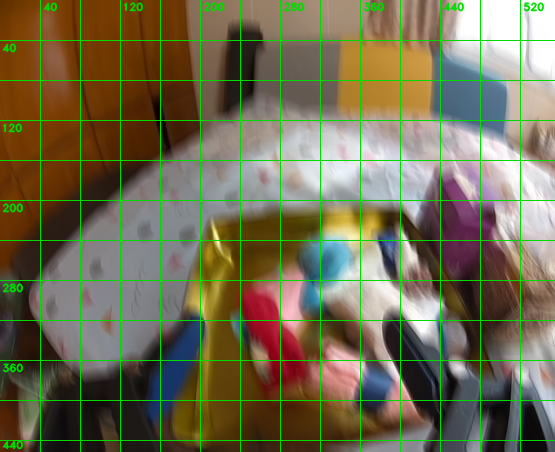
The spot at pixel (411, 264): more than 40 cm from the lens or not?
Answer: No
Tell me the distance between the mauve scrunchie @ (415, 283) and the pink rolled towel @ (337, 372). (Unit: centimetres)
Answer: 12.3
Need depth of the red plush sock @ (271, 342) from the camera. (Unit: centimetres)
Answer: 19.0
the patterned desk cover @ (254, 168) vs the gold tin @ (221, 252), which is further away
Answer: patterned desk cover
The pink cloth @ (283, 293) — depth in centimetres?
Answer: 24.9
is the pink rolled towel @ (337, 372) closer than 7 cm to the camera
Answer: No
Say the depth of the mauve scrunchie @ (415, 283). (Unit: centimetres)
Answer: 22.8
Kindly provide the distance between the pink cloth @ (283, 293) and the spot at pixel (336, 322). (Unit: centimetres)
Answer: 7.0
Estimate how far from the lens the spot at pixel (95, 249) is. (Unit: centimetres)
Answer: 40.3
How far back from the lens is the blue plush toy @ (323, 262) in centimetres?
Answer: 24.3
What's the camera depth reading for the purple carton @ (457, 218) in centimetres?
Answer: 21.6
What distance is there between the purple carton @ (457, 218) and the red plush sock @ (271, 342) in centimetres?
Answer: 22.0
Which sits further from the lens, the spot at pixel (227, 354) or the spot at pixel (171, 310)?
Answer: spot at pixel (171, 310)
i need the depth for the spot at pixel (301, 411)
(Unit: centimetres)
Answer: 18.4
